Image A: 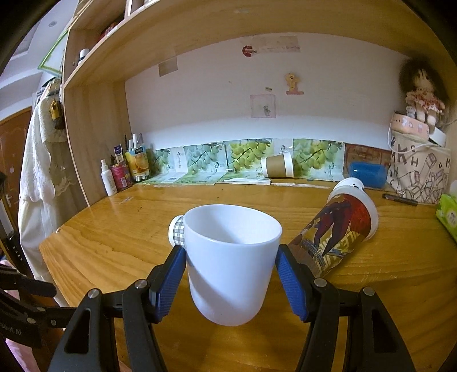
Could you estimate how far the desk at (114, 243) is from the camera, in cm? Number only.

28.2

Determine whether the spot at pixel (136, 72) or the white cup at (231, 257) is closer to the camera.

white cup at (231, 257)

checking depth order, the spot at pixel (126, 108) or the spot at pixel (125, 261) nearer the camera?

spot at pixel (125, 261)

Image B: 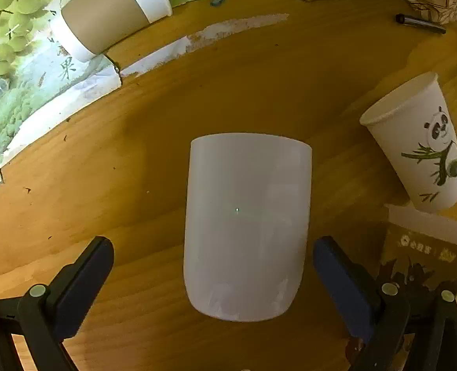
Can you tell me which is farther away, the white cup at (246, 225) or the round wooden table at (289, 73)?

round wooden table

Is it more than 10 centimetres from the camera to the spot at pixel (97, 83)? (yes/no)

yes

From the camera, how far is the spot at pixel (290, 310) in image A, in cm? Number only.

15.1

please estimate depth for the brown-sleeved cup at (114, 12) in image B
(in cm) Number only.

12.0

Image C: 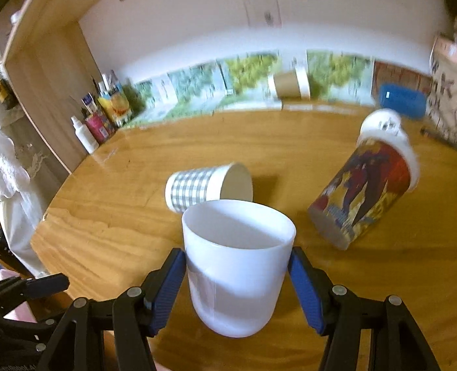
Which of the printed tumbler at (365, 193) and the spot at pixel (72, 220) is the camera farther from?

spot at pixel (72, 220)

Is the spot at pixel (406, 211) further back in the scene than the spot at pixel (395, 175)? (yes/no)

yes

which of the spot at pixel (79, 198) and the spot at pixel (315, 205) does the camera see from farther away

spot at pixel (79, 198)

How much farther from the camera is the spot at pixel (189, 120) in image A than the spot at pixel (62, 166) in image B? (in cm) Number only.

37.0

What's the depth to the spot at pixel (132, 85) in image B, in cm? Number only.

16.1

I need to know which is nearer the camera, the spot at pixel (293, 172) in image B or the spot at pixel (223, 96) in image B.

spot at pixel (293, 172) in image B

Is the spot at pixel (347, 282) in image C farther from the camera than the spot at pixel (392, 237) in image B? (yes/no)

yes

